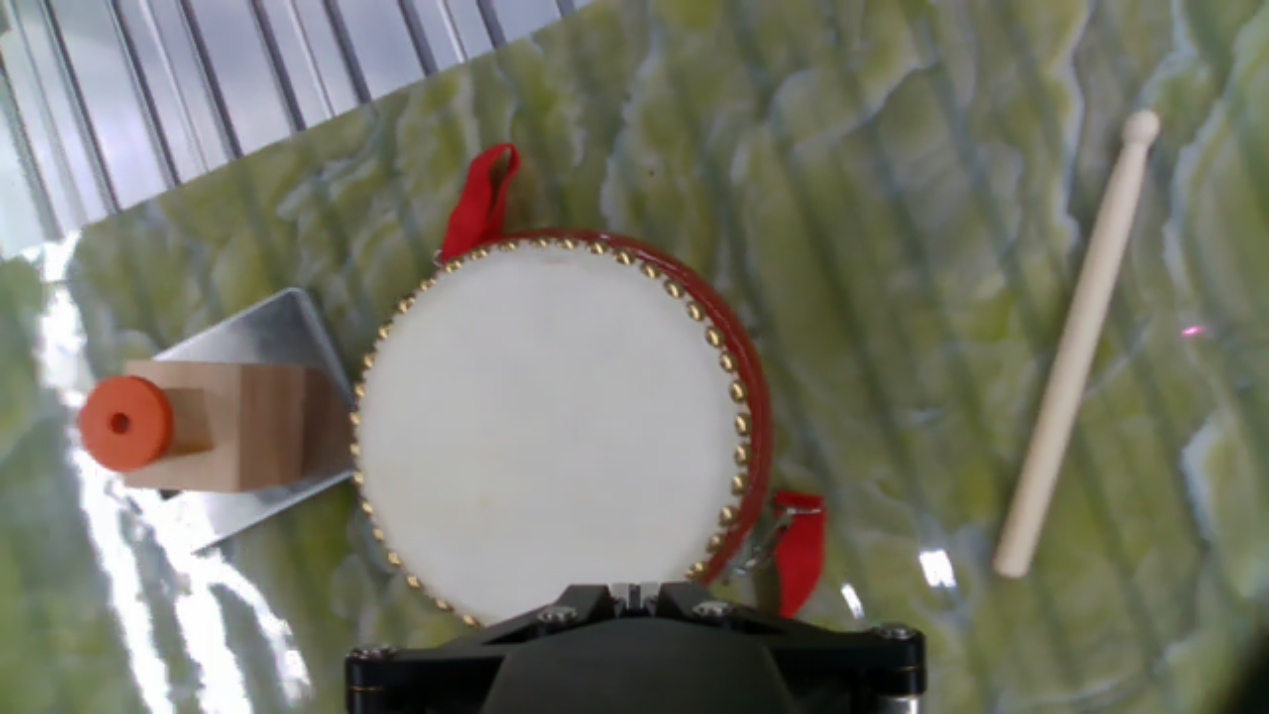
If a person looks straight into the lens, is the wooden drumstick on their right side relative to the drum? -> No
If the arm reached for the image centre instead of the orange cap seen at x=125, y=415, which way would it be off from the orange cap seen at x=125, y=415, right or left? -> Right
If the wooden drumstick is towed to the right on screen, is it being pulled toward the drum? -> No
